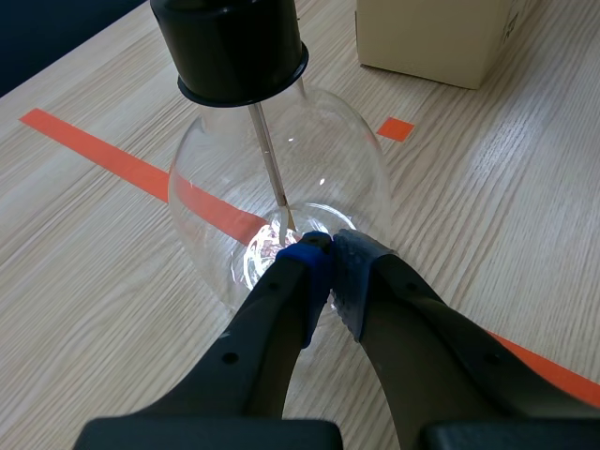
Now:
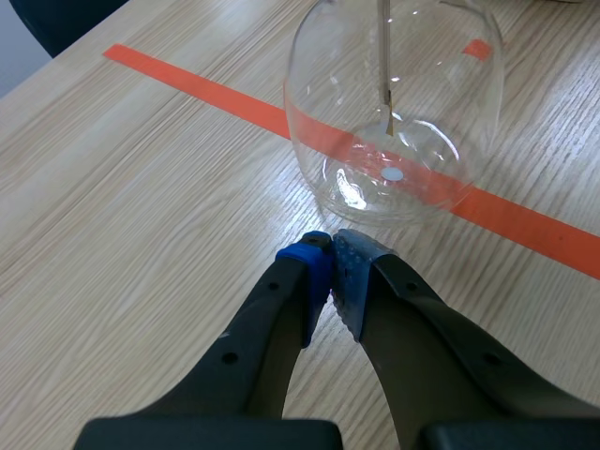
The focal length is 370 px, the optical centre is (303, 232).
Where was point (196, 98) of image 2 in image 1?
[112, 174]
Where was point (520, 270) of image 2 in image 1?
hidden
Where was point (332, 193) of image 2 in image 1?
[241, 285]
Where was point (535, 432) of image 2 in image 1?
on the gripper
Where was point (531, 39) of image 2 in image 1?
[435, 123]
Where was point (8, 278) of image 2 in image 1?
out of view
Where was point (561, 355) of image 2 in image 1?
out of view
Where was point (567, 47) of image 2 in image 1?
[467, 132]
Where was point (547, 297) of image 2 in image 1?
hidden
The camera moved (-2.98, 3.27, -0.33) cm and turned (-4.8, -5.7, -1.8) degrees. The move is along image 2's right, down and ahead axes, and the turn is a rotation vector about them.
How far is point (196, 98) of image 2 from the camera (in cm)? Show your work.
Same point in image 1: (112, 174)
Lens distortion: small
Without the rotation = (112, 174) rotated by (4.8, 5.7, 1.8) degrees = (156, 140)
Parallax in y = 140 - 98 = 42 px
Pixels from centre = 140 - 232 = -92 px
Depth = (focal length · move down - pixels from centre · move ahead) / parallax = (370 · 3.27 - (-92) · (-0.33)) / 42 = (1209.9 - 30.36) / 42 = 1179.54 / 42 = 28.1 cm
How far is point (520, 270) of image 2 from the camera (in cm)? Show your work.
Same point in image 1: hidden, so can't triangulate
Depth ≈ 16.2 cm
